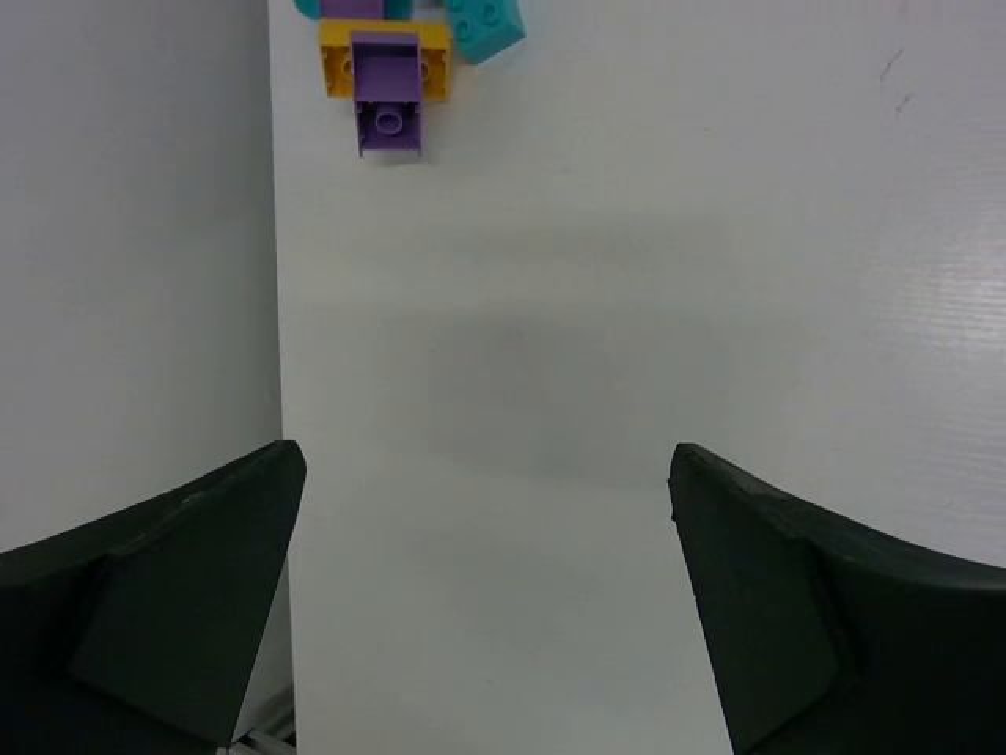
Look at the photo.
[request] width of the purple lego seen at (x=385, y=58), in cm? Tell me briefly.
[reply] My estimate is 3.1cm.
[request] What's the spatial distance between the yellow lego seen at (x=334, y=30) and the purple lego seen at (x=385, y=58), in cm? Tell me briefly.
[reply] They're about 3.9cm apart.
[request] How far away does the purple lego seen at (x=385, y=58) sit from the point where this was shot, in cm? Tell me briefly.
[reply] The purple lego seen at (x=385, y=58) sits about 28.5cm away.
